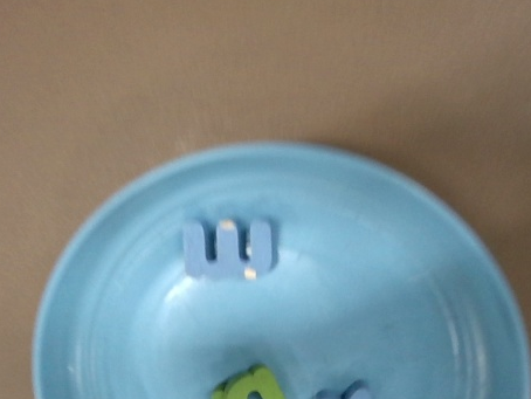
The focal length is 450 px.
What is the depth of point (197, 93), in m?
0.186
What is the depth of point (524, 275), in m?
0.188
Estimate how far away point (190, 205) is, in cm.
18.5
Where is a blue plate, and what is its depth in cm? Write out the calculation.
Location: (450, 284)
Opposite edges: (34, 342), (528, 342)
Size in pixels = 528 - 34 = 494 px
Physical size ≈ 19.2 cm
Depth = focal length · physical size / size in pixels = 450 · 19.2 / 494 = 17.5 cm
